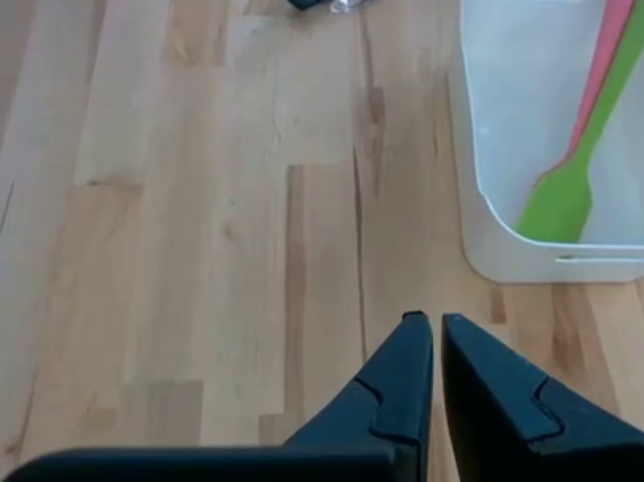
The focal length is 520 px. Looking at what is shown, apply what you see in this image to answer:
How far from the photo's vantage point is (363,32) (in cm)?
38.8

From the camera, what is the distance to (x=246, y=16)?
1.299 feet

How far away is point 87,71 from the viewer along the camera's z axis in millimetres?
378

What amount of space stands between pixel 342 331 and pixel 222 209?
106mm

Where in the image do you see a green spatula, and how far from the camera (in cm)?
(590,144), 29.9 cm

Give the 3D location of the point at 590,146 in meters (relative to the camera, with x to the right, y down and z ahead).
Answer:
(0.164, -0.058, 0.299)

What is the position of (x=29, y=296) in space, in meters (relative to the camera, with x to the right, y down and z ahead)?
(-0.162, 0.031, 0.315)

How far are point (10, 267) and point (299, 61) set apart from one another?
222 mm

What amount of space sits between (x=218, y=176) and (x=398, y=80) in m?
0.14

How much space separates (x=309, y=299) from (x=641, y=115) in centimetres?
24.7

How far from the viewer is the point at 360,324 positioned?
0.30m

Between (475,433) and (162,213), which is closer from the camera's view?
(475,433)

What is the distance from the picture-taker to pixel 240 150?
13.80 inches

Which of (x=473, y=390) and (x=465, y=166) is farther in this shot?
(x=465, y=166)

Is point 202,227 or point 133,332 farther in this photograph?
point 202,227

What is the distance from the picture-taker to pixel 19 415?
0.29 meters

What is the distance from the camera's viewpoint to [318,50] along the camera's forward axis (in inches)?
15.05

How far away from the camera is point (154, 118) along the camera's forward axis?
14.22 inches
